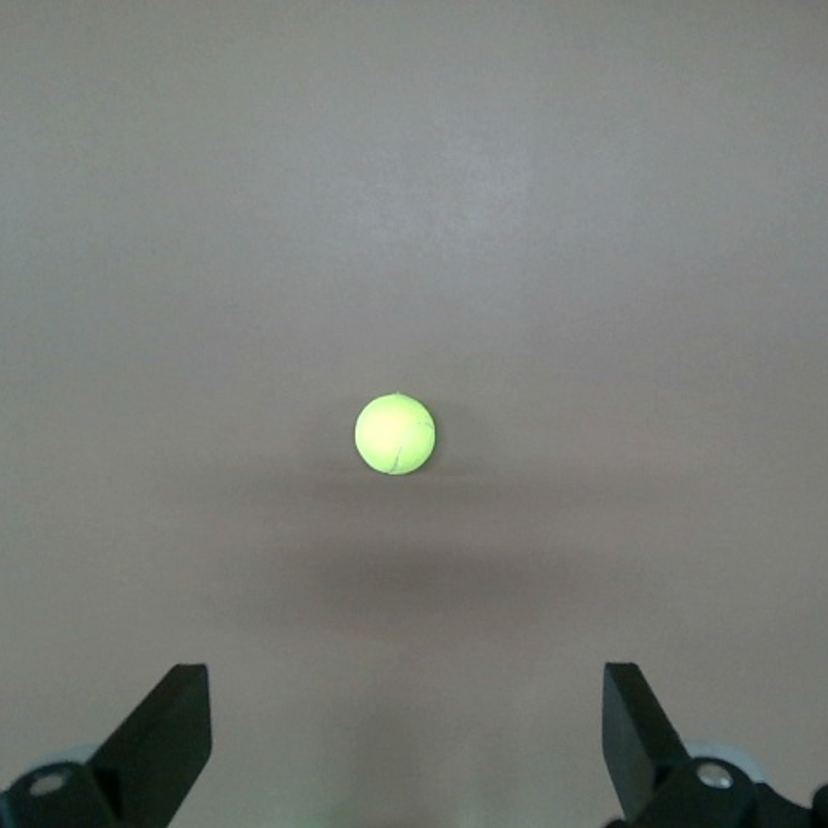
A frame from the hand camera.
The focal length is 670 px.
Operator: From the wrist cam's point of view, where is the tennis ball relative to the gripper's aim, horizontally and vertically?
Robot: 3.3 cm left; 2.0 cm up.
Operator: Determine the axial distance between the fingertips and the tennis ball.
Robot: 36.9 cm.
